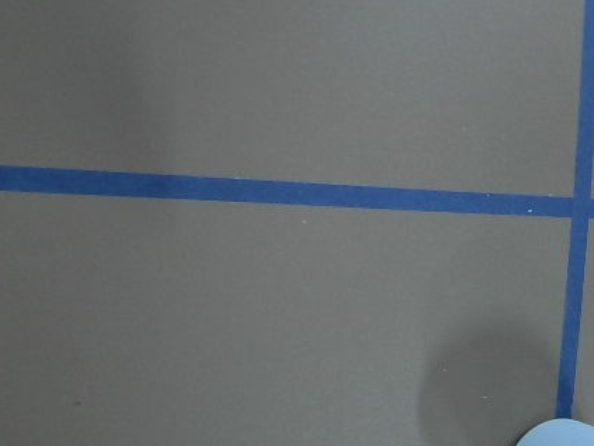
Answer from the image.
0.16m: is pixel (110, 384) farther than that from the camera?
yes
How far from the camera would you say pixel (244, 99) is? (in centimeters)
The depth is 28.0cm.
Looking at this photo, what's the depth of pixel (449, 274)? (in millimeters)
308mm, roughly.
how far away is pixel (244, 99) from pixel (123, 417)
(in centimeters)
approx 14.4cm
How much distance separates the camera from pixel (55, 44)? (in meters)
That's 0.263m.
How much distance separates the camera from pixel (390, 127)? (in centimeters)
Somewhere near 29.6cm.
